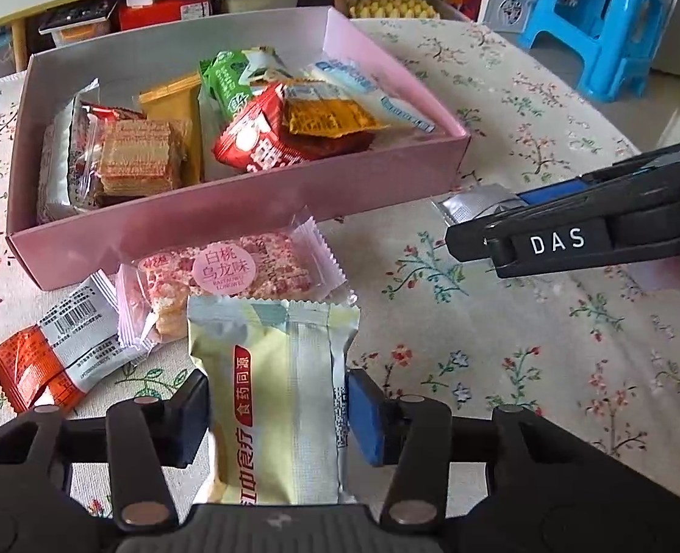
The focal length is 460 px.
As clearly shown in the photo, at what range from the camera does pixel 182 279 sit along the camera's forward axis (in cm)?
18.3

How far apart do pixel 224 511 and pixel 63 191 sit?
0.643 ft

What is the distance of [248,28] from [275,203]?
0.20 metres

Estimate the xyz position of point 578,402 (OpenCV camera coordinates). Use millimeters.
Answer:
(125, 64, 206)

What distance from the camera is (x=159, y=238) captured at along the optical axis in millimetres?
204

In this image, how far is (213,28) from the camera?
0.31m

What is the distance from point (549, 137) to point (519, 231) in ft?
0.85

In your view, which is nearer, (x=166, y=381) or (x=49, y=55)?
(x=166, y=381)

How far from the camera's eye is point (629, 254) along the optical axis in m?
0.11

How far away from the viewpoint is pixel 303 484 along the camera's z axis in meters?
0.13

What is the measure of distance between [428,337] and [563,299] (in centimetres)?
9.4

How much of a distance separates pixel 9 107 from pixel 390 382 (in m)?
0.36

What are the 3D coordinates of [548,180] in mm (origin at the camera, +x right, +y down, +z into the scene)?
(157, -70, 308)

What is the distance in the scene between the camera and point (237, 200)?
208 millimetres

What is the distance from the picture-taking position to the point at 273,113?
0.20 m

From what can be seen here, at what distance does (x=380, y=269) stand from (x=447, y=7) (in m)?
1.44

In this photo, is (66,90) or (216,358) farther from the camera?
(66,90)

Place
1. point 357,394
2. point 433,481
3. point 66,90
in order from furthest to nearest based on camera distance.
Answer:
1. point 66,90
2. point 357,394
3. point 433,481

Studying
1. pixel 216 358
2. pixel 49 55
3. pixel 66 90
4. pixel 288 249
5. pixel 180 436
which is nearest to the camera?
pixel 180 436

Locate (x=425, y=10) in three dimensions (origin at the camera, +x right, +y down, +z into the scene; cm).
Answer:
(28.6, -80.1, 119.7)

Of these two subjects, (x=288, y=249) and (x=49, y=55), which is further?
(x=49, y=55)

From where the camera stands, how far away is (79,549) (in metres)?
0.04

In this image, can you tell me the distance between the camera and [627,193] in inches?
4.14
